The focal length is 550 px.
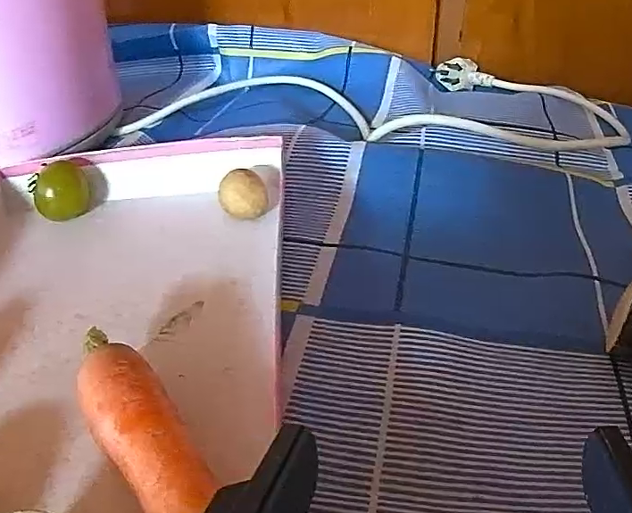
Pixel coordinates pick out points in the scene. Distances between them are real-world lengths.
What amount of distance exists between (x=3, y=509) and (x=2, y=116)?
0.257m

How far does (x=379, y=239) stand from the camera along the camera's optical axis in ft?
0.895

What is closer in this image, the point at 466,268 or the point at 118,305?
the point at 118,305

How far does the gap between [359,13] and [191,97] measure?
17.1 centimetres

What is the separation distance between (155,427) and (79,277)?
0.422 feet

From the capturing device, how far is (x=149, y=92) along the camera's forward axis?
1.499ft

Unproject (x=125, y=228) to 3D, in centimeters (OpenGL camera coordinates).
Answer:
(-10.3, 1.5, -28.2)

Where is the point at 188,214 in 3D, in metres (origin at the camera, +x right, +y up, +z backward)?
(-0.068, 0.022, -0.286)

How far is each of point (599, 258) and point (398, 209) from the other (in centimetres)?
11.1

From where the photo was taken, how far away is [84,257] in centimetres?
26.4

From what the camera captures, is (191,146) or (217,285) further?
(191,146)

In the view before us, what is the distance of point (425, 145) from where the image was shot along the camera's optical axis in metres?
0.350

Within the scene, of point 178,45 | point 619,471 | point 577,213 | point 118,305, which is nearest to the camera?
point 619,471

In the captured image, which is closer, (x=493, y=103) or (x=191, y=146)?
(x=191, y=146)

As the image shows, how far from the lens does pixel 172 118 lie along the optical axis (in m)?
0.404

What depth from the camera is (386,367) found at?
8.05 inches

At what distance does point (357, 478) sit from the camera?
0.540 feet

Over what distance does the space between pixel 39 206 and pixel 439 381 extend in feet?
0.765

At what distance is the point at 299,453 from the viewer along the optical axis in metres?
0.102

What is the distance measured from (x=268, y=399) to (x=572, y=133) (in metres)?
0.300

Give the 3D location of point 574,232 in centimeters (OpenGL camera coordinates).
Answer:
(14.0, 1.4, -27.7)

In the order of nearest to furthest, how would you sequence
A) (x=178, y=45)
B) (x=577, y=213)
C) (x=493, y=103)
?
1. (x=577, y=213)
2. (x=493, y=103)
3. (x=178, y=45)

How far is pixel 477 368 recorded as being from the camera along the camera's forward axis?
0.662ft
